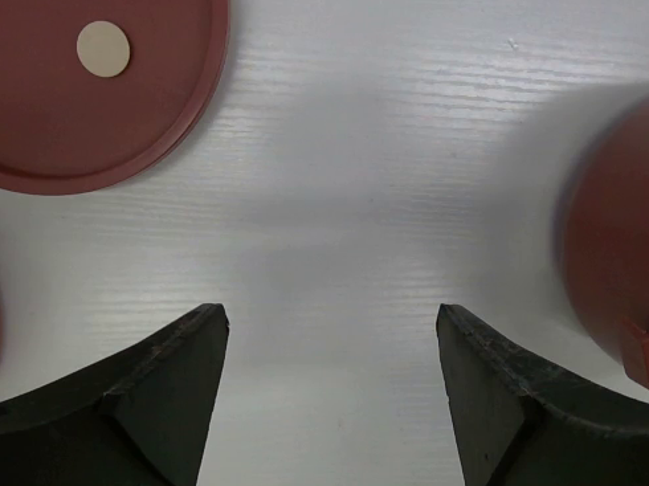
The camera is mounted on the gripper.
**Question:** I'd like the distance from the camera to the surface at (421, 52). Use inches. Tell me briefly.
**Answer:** In camera coordinates, the surface at (421, 52) has a depth of 8.9 inches.

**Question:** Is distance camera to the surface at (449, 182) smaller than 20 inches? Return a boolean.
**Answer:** True

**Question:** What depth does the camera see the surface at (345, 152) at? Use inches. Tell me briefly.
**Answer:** Along the camera's viewing axis, the surface at (345, 152) is 9.2 inches out.

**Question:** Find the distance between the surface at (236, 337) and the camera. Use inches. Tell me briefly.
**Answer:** The z-distance from the camera to the surface at (236, 337) is 9.9 inches.

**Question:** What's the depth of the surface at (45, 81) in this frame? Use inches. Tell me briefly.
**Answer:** Looking through the camera, the surface at (45, 81) is about 8.4 inches away.

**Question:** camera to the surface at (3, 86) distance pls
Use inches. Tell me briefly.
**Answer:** Measured from the camera, the surface at (3, 86) is 8.5 inches away.

